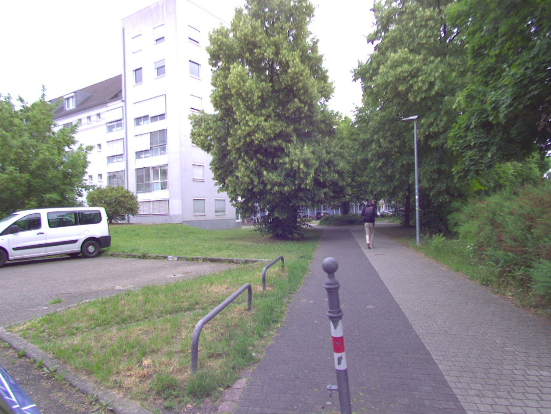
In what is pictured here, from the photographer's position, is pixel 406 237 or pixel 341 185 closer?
pixel 341 185

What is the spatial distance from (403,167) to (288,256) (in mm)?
7309

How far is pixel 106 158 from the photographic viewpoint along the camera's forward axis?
34911 mm

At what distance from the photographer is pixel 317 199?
15.1m

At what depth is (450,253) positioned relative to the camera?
31.4ft

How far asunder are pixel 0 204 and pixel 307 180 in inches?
700

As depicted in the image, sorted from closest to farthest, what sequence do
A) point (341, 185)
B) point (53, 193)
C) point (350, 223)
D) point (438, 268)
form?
point (438, 268), point (341, 185), point (53, 193), point (350, 223)

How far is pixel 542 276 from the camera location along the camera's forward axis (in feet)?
16.7

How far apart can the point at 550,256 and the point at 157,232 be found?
860 inches

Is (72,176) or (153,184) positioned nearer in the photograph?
(72,176)

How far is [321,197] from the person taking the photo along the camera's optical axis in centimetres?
1480

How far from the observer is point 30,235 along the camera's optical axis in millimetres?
11714

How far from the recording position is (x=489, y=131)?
427 inches

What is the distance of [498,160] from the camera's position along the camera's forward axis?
9179mm

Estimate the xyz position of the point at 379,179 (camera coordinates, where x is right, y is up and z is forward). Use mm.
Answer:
(4680, 1200, 15458)

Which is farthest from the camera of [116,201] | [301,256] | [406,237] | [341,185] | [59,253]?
[116,201]

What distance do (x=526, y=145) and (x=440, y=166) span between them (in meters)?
2.86

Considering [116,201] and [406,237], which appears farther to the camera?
[116,201]

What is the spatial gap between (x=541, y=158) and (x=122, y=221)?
29.0 m

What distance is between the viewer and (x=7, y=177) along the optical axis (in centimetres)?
1989

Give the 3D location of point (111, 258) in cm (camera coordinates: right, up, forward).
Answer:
(-638, -195, 1331)

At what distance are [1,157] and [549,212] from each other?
22582 mm

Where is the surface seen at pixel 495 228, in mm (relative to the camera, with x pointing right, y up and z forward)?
(3993, -374, 6272)
